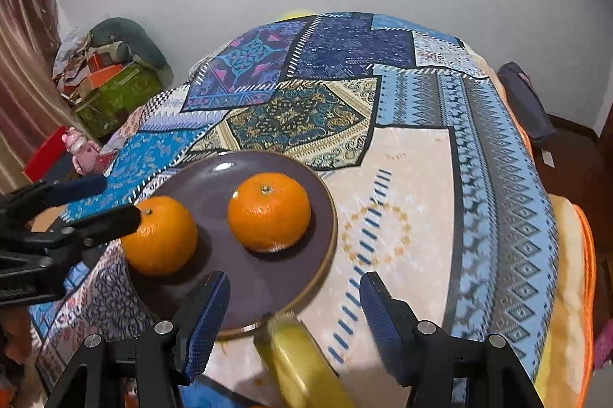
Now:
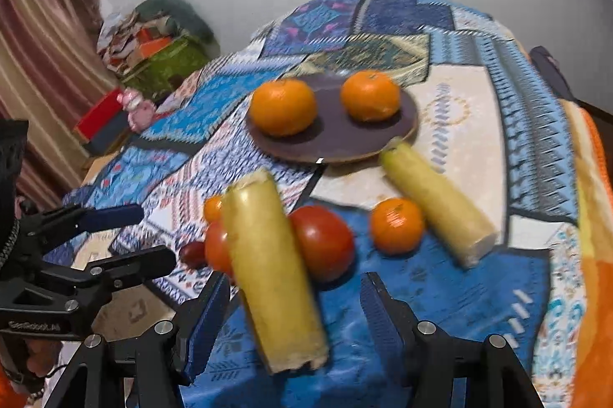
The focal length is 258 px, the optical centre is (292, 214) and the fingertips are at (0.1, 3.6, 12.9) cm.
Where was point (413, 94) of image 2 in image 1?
[336, 195]
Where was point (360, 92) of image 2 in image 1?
[249, 219]
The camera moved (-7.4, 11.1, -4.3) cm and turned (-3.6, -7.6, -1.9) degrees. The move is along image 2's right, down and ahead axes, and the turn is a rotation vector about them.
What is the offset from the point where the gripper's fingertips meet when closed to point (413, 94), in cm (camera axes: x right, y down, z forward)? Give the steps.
Same point in image 1: (336, 195)
Lens distortion: too large to triangulate
Estimated depth ≈ 25.9 cm
Right of the camera ≈ 14.5 cm
Down from the camera ≈ -14.3 cm
From the fingertips = (right, down, depth) - fingertips = (14.5, -14.3, 25.9) - (0.1, 3.6, 12.9) = (14.4, -17.9, 13.0) cm
Between the fingers? no
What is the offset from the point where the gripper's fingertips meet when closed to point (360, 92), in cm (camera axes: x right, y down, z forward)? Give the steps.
Same point in image 1: (249, 219)
Lens distortion: too large to triangulate
Estimated depth ≈ 22.4 cm
Right of the camera ≈ 6.6 cm
Down from the camera ≈ -11.9 cm
From the fingertips = (right, down, depth) - fingertips = (6.6, -11.9, 22.4) - (0.1, 3.6, 12.9) = (6.5, -15.5, 9.5) cm
Between the fingers? no
